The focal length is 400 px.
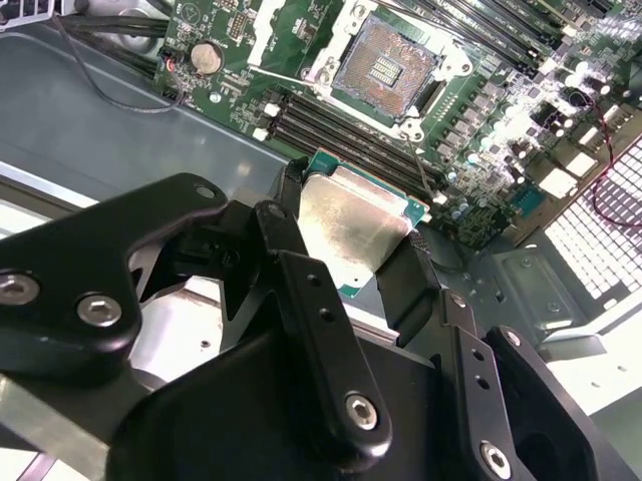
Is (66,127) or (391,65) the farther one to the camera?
(391,65)

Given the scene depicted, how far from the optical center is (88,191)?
17.7cm

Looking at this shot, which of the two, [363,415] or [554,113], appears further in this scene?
[554,113]

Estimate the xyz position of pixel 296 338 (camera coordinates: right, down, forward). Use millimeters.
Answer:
(-4, 19, 76)

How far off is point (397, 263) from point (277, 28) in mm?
195

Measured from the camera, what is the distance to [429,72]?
0.27 metres

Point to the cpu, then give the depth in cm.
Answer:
[351, 225], 14.7 cm

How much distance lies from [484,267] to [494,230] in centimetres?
5.2

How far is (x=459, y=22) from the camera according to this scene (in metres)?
0.26

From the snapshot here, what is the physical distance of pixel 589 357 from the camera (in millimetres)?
222

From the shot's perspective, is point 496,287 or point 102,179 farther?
point 496,287

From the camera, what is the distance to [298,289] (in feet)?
0.28

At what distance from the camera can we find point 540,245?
0.30m

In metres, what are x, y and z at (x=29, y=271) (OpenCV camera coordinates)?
(-0.047, 0.006, 0.064)

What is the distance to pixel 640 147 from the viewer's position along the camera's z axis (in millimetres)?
260

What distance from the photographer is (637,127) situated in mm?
267

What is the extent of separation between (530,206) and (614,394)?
1.253ft

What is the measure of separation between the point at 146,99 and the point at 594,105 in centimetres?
31.4
